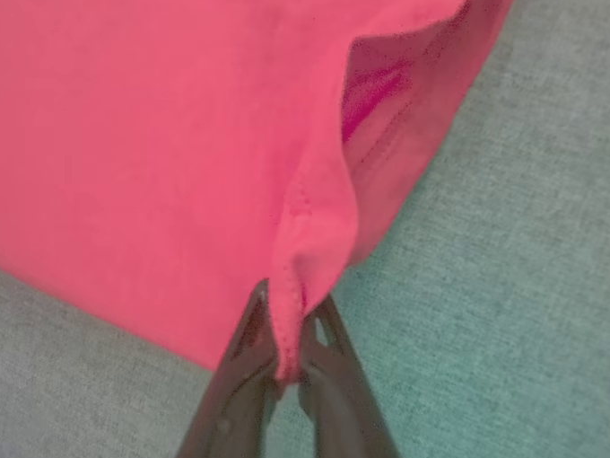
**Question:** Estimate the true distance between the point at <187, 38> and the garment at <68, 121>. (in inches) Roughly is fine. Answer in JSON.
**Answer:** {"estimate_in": 2}

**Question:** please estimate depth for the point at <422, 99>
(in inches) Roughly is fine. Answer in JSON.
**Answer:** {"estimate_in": 5}

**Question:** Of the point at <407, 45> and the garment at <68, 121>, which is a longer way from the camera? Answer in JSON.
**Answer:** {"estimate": "garment at <68, 121>"}

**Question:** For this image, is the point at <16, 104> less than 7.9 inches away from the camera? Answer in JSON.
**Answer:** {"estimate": true}

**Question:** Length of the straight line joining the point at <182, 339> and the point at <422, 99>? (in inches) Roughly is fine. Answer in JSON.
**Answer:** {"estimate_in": 4}

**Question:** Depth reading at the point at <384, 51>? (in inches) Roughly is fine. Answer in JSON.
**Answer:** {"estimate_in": 5}

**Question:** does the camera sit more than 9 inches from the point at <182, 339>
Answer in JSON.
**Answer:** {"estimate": false}

